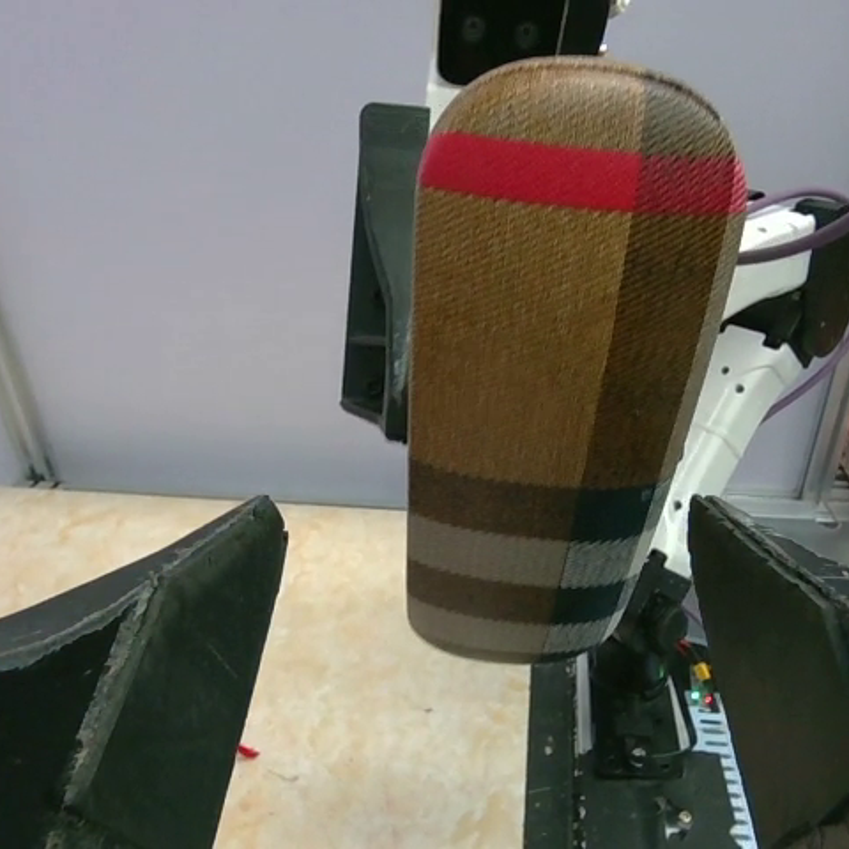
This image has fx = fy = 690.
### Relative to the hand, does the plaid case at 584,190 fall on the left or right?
right

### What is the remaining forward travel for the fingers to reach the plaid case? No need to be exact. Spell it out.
twenty-three millimetres

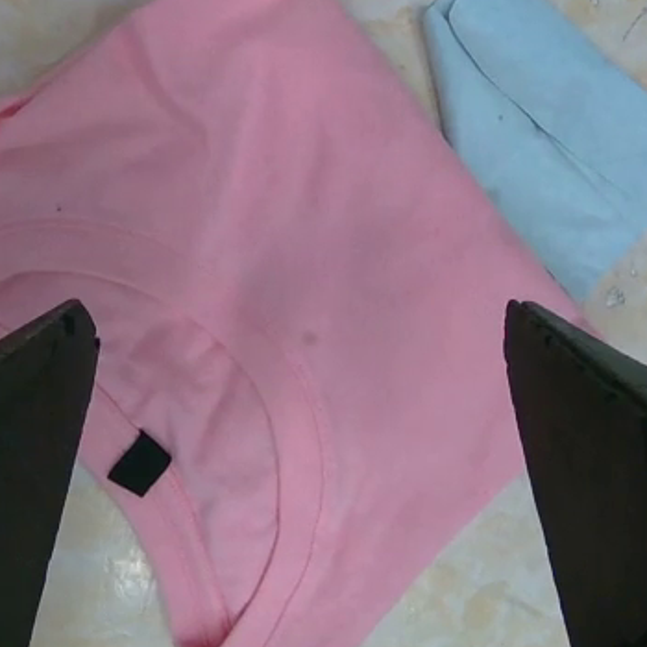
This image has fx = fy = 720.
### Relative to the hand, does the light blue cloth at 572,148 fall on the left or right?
right

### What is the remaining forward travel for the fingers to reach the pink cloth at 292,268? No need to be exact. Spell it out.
seventy-seven millimetres

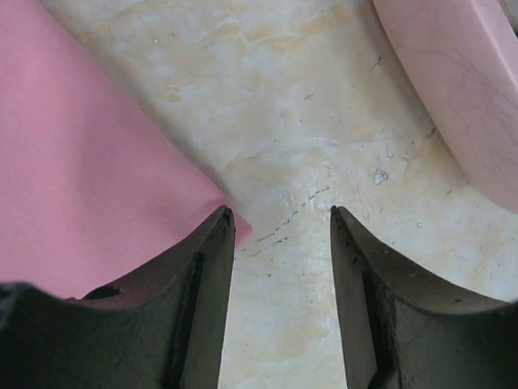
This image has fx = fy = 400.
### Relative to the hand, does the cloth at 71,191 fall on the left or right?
left

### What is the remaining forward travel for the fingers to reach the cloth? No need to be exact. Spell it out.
fourteen millimetres

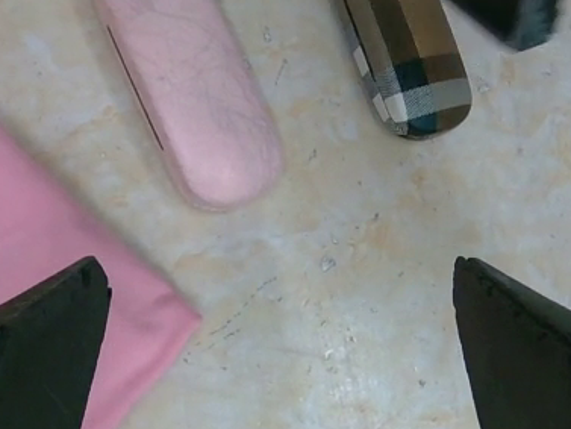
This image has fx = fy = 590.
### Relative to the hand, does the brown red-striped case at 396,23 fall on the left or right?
right

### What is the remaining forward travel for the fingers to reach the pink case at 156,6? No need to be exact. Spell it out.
one hundred ninety-five millimetres

